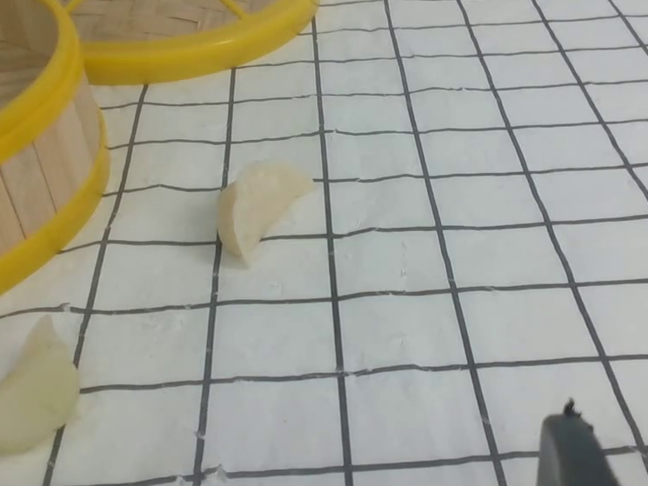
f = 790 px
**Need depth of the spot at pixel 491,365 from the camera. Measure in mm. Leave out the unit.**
280

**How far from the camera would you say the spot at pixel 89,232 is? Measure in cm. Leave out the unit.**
35.0

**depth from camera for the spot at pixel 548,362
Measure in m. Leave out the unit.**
0.280

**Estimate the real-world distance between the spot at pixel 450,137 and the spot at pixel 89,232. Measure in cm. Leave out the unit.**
18.0

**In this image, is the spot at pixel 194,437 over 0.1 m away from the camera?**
Yes.

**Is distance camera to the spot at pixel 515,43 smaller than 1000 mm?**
Yes.

